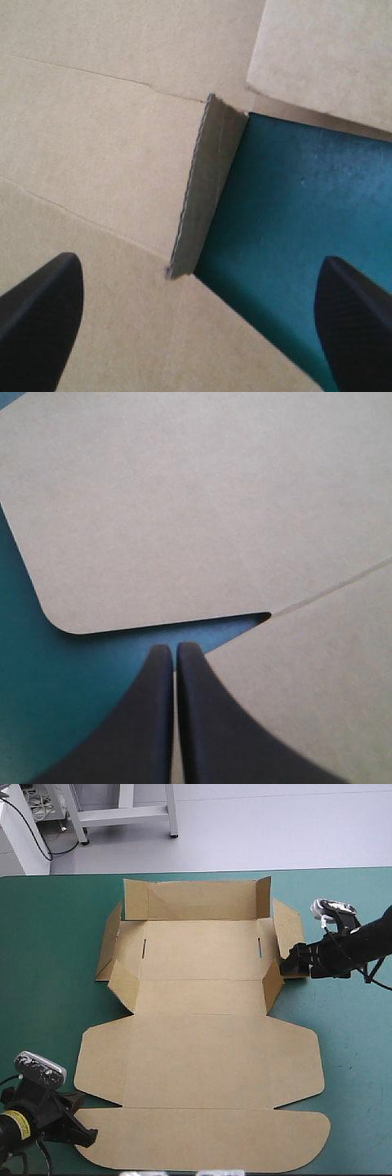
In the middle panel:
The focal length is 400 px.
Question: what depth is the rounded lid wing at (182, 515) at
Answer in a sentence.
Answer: The estimated depth of the rounded lid wing at (182, 515) from the camera is 21.6 centimetres.

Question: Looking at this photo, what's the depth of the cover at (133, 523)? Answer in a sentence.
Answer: The camera sees the cover at (133, 523) at a depth of 21.3 centimetres.

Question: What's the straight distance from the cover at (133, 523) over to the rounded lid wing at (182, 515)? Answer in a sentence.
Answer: The rounded lid wing at (182, 515) lies at a distance from the cover at (133, 523) of about 2.7 centimetres.

